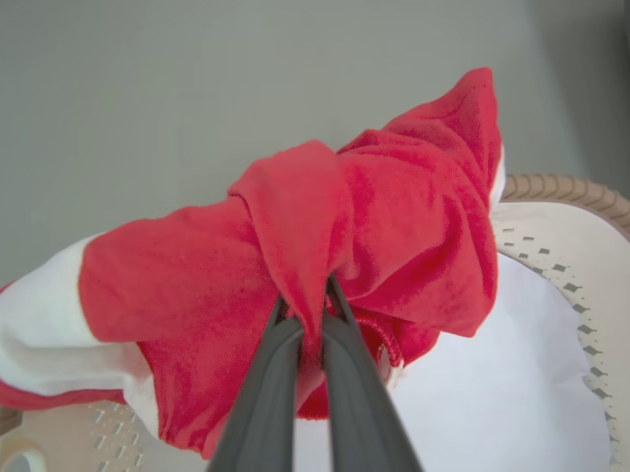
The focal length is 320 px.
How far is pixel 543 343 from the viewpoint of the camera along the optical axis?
0.686 feet

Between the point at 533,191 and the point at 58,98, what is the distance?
1.201 ft

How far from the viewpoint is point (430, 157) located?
0.379 ft

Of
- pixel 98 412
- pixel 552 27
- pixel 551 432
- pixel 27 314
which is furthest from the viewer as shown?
pixel 552 27

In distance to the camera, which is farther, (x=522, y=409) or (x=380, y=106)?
(x=380, y=106)

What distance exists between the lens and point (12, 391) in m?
0.103

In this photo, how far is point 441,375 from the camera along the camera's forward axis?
0.712 feet

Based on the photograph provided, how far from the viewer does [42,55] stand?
275 mm

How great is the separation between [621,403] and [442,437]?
0.103m

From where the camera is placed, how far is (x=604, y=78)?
1.093ft

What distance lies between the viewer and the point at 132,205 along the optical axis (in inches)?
10.56

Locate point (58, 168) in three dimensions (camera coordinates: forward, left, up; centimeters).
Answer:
(26.5, 22.1, 5.9)

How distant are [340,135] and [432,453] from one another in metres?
0.260

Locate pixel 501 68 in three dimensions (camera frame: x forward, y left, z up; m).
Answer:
(0.322, -0.184, 0.166)

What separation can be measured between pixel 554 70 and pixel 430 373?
0.330 metres

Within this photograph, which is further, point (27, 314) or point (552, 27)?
point (552, 27)

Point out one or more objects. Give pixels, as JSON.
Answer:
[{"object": "red garment", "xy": [394, 216]}]

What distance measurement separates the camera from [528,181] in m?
0.150
